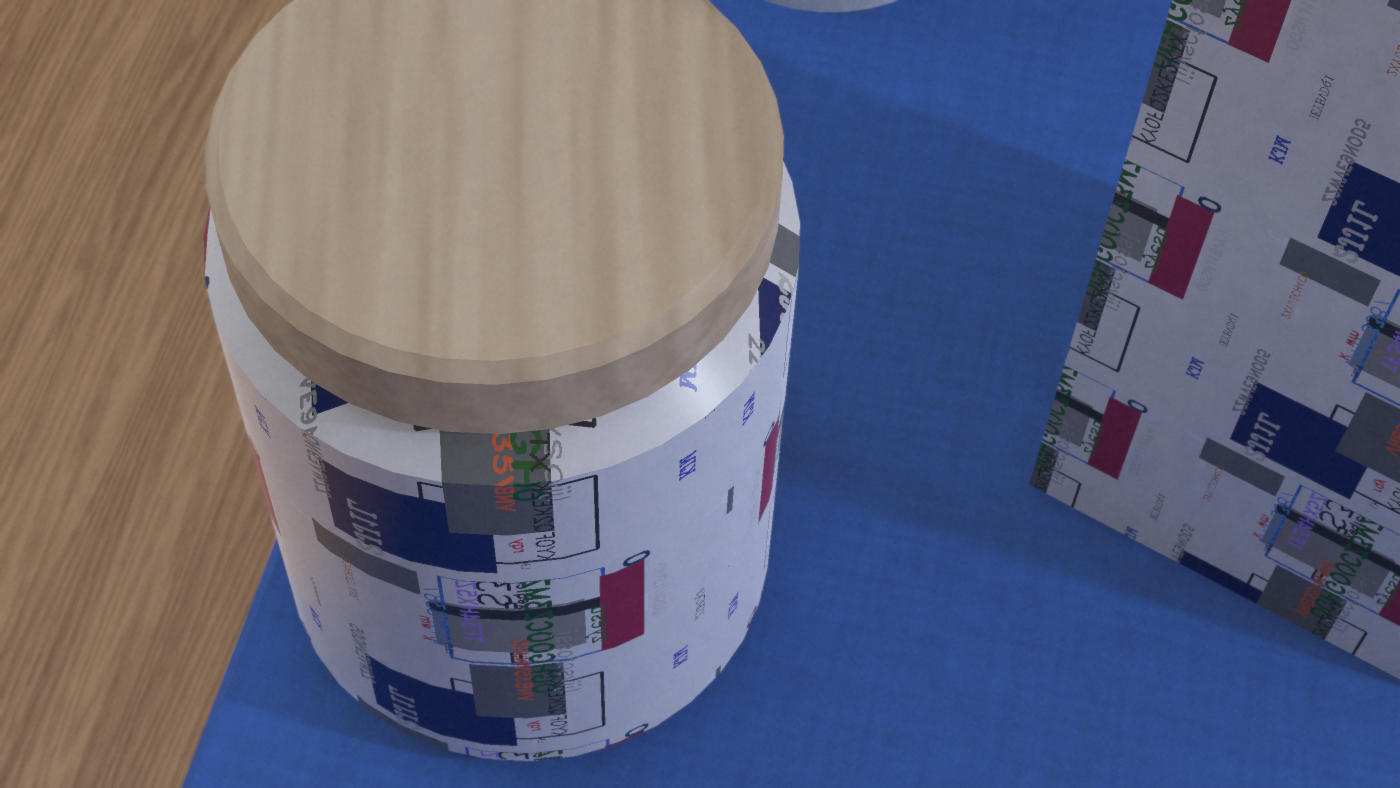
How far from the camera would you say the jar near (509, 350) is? Its depth is about 0.257 m.
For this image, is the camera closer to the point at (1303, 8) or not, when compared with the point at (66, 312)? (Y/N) Y
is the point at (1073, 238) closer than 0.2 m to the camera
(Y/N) N
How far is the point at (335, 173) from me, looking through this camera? 0.270 m.
